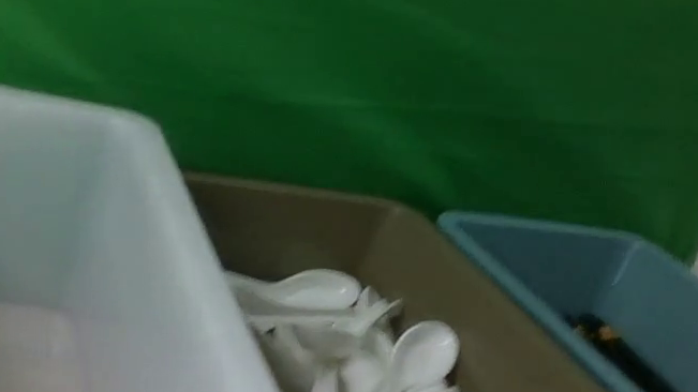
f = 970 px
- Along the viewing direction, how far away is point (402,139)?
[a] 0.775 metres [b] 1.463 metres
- a
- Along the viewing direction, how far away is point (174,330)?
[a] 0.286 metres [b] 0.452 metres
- b
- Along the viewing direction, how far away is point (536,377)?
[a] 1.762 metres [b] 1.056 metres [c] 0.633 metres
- c
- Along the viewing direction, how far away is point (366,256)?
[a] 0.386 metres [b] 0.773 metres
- b
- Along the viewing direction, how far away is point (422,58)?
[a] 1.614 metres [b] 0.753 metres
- b
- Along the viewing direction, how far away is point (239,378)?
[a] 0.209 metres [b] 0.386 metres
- b
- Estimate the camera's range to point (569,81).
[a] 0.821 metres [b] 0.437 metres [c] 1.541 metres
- a
